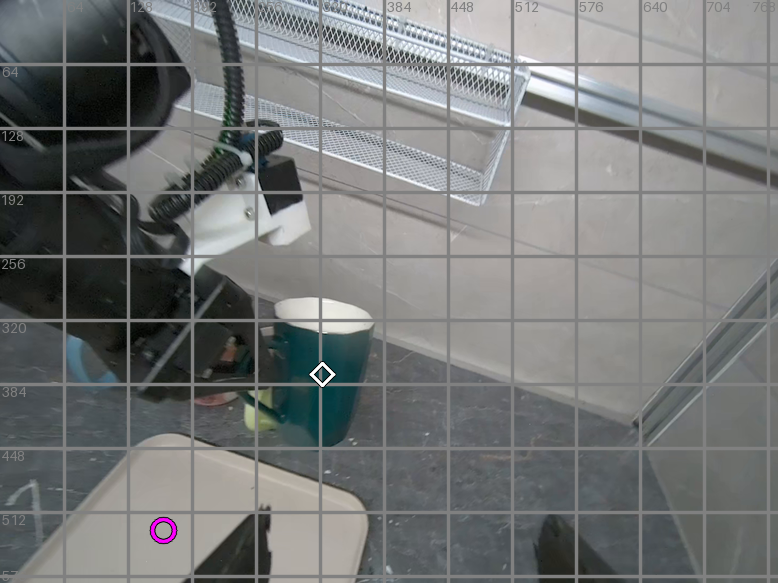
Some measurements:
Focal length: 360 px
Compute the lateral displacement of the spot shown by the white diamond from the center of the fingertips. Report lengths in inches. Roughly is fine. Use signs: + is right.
-3

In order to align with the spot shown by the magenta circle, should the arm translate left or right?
left

